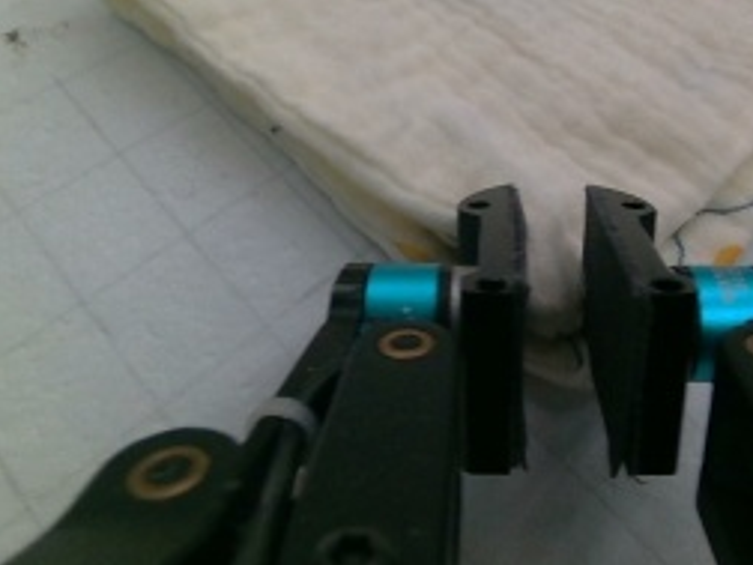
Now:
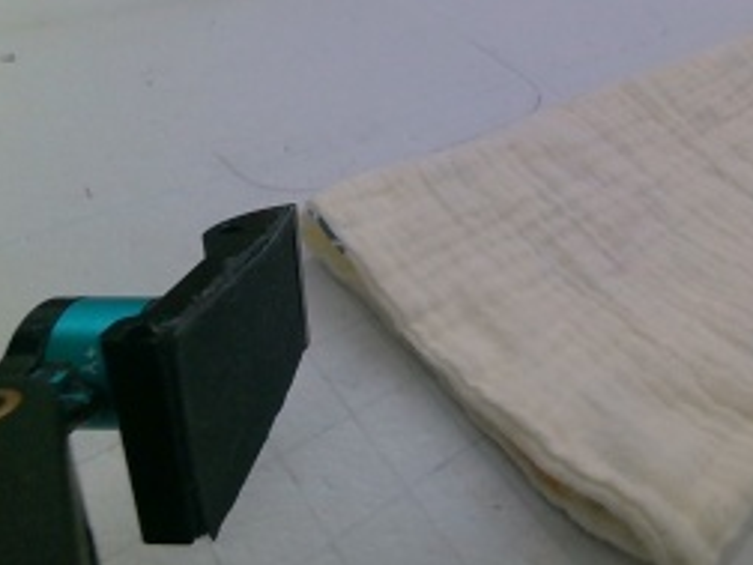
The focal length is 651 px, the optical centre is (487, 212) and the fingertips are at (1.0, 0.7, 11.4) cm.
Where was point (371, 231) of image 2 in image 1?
out of view
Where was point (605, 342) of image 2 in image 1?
[474, 67]
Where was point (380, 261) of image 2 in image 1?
out of view
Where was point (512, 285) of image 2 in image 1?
out of view
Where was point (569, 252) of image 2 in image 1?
out of view
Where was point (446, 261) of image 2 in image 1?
out of view
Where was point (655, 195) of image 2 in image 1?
out of view
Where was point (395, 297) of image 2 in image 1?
[174, 0]
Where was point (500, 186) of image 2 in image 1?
out of view
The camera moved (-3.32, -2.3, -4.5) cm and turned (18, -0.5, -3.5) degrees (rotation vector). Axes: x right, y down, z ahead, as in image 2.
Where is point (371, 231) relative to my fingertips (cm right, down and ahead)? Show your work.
In image 1: out of view, so can't triangulate
Depth ≈ 18.3 cm
Right of the camera = (x - centre x) * depth / focal length = (371 - 487) * 18.3 / 651 = -3.3 cm
Down from the camera = (y - centre y) * depth / focal length = (231 - 212) * 18.3 / 651 = 0.5 cm
From the fingertips = (right, down, depth) - fingertips = (-3.3, 0.5, 18.3) - (1.0, 0.7, 11.4) = (-4.3, -0.2, 6.9) cm
Between the fingers? no
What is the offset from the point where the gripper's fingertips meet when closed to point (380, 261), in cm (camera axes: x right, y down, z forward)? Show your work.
In image 1: out of view, so can't triangulate
Depth ≈ 17.9 cm
Right of the camera = (x - centre x) * depth / focal length = (380 - 487) * 17.9 / 651 = -2.9 cm
Down from the camera = (y - centre y) * depth / focal length = (261 - 212) * 17.9 / 651 = 1.3 cm
From the fingertips = (right, down, depth) - fingertips = (-2.9, 1.3, 17.9) - (1.0, 0.7, 11.4) = (-3.9, 0.6, 6.5) cm
Between the fingers? no
